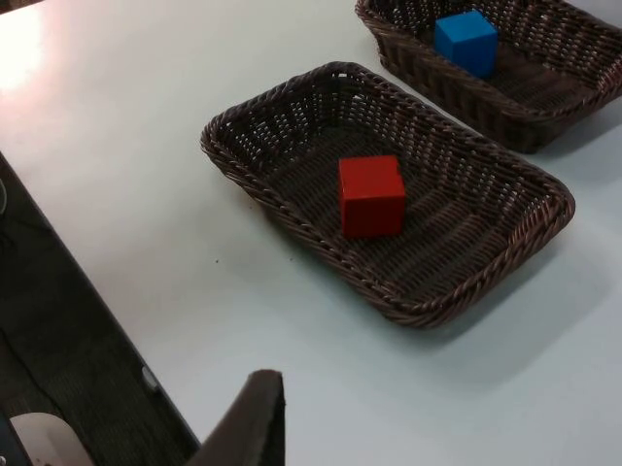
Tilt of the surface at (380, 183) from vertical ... 89 degrees
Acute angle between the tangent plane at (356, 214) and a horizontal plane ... 88 degrees
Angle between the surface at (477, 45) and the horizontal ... 88 degrees
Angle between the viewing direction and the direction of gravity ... 43 degrees
